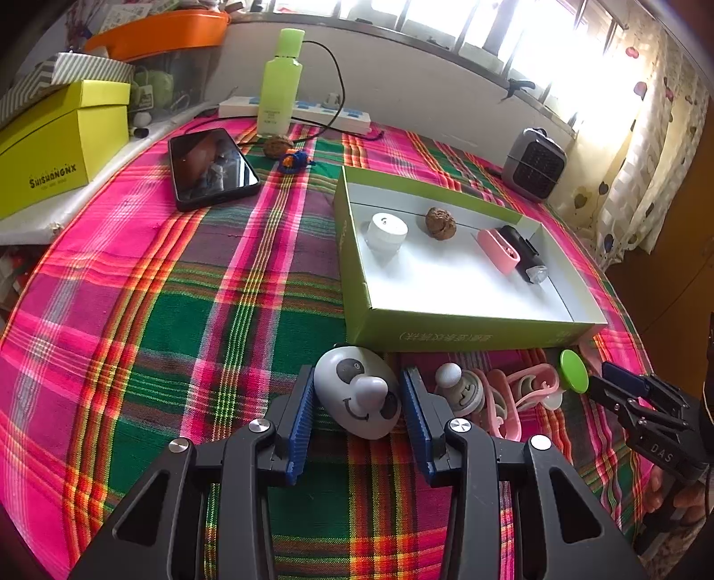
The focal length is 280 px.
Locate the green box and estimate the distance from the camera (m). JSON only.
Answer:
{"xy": [446, 333], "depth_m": 0.134}

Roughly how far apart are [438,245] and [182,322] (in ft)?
0.646

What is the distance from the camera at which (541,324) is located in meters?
0.143

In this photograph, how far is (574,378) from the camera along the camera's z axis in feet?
0.430

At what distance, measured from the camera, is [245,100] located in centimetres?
34.5

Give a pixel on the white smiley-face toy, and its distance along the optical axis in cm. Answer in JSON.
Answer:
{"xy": [354, 393], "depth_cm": 10.5}

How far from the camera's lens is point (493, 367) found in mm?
159

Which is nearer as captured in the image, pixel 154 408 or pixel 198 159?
pixel 154 408

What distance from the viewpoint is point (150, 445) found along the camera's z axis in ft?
0.275

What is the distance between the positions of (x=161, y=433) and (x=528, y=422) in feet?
0.663

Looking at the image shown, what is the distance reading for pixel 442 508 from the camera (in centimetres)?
9.9

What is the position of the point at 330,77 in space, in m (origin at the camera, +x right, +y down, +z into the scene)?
(-0.056, -0.482, 0.438)

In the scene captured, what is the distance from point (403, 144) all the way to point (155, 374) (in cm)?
45.8

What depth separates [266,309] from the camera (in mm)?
144

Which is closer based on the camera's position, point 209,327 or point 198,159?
point 209,327

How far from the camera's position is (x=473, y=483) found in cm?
5.2

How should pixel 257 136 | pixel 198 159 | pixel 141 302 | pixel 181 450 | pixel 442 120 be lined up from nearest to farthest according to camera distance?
pixel 181 450 → pixel 141 302 → pixel 198 159 → pixel 257 136 → pixel 442 120

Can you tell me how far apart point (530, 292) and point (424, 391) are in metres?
0.191

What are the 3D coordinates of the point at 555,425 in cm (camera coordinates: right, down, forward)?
(13.8, 8.4, 13.9)
